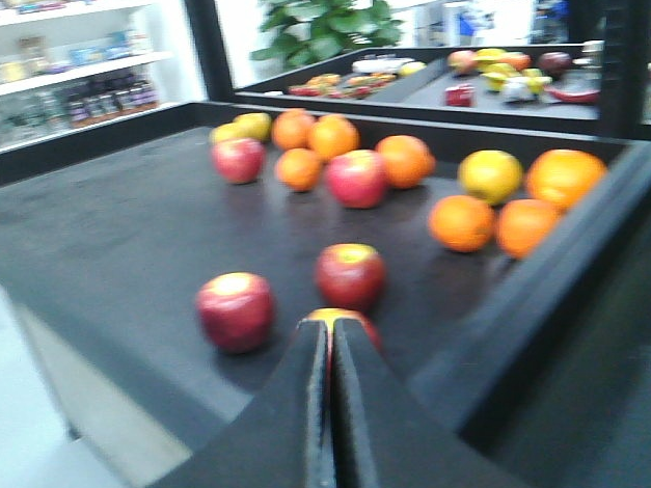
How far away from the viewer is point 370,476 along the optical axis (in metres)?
0.063

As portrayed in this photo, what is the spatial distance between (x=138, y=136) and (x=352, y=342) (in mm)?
1394

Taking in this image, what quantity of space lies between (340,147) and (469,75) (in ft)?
2.723

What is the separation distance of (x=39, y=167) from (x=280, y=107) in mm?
603

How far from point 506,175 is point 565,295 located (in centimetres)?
32.6

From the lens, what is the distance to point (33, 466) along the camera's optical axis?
131.8 cm

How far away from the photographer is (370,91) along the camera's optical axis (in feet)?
5.010

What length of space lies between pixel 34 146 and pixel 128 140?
0.225 m

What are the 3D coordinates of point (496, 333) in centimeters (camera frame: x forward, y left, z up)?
(41.8, -13.8, -7.2)

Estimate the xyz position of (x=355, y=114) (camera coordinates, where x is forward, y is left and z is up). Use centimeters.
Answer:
(121.7, -7.1, 30.8)

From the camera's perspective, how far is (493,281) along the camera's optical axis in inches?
23.77

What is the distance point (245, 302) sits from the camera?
0.508m

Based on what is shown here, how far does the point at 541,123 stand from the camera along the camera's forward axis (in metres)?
0.938

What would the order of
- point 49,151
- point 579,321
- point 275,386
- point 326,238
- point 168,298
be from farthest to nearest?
point 49,151, point 326,238, point 168,298, point 579,321, point 275,386

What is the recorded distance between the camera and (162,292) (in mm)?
671

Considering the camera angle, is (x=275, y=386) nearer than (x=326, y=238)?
Yes

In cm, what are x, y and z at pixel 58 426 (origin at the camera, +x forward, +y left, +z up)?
(143.1, 72.7, -49.7)

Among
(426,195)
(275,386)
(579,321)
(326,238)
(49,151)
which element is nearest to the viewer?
(275,386)

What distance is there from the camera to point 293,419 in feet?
0.250

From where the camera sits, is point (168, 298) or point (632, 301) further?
point (168, 298)

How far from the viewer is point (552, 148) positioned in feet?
2.767

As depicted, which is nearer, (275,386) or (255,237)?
(275,386)

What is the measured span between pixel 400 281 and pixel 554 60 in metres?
1.092
